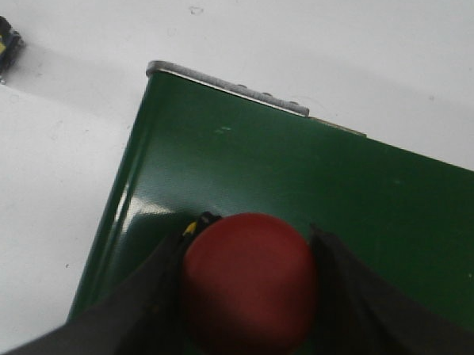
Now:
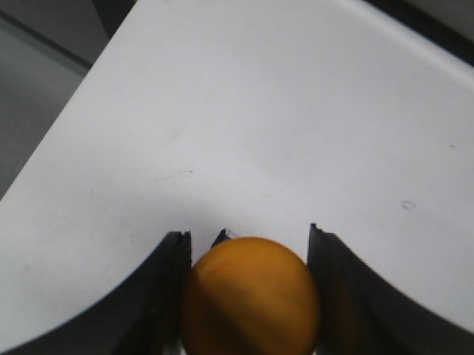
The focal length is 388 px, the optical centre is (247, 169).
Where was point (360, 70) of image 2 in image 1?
out of view
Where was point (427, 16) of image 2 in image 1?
out of view
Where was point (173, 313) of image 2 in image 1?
on the gripper
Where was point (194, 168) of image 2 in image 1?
out of view
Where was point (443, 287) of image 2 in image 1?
[241, 81]
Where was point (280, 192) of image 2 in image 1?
[53, 9]
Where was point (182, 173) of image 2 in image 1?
out of view
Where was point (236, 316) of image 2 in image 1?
moved
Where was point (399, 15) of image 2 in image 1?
out of view
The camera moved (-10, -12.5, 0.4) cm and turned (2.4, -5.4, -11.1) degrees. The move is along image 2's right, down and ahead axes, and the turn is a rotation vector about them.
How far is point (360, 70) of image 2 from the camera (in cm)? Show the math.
Match in image 1: out of view, so can't triangulate
Depth ~ 27.7 cm
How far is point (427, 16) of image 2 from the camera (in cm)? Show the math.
Match in image 1: out of view, so can't triangulate
Depth ~ 28.0 cm
